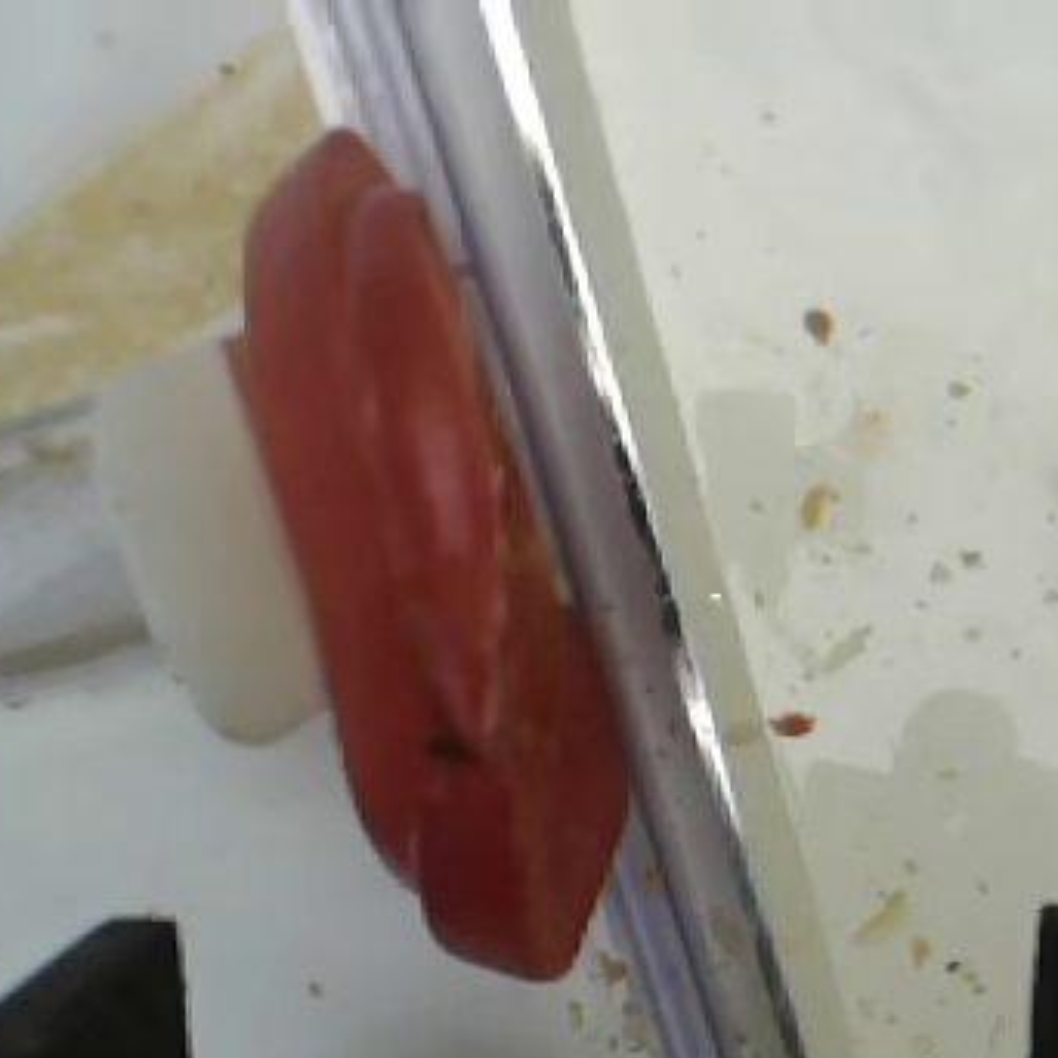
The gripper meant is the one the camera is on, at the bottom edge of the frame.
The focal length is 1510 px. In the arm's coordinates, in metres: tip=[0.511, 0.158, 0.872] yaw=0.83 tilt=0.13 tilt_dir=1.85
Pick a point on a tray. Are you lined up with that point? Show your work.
Tray: pixel (679, 728)
Going straight down, the gripper lands at: (576, 813)
Error right in the picture ≈ 0.016 m
Error up in the picture ≈ -0.004 m
Picture right, in the arm's axes = (cos(yaw), sin(yaw)) = (cos(0.83), sin(0.83)) = (0.675, 0.738)
Picture up, in the arm's axes = (-sin(yaw), cos(yaw)) = (-0.738, 0.675)
Move = error right * picture right + error up * picture up = 0.016 * (0.675, 0.738) + (-0.004) * (-0.738, 0.675) = (0.014, 0.009) m
Goal = tip + move = (0.511, 0.158) + (0.014, 0.009) = (0.525, 0.167) m
Length of the move = sqrt(0.014^2 + 0.009^2) = 0.017 m
Lined up (within 0.02 m)? 0.017 < 0.02, so yes
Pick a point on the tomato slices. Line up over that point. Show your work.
Tomato slices: pixel (437, 716)
Going straight down, the gripper lands at: (576, 813)
Error right in the picture ≈ -0.014 m
Error up in the picture ≈ 0.015 m
Picture right, in the arm's axes = (cos(yaw), sin(yaw)) = (cos(0.83), sin(0.83)) = (0.675, 0.738)
Picture up, in the arm's axes = (-sin(yaw), cos(yaw)) = (-0.738, 0.675)
Move = error right * picture right + error up * picture up = -0.014 * (0.675, 0.738) + 0.015 * (-0.738, 0.675) = (-0.021, 0.000) m
Goal = tip + move = (0.511, 0.158) + (-0.021, 0.000) = (0.490, 0.158) m
Length of the move = sqrt((-0.021)^2 + 0.000^2) = 0.021 m
Lined up before moving (within 0.02 m)? 0.021 >= 0.02, so no
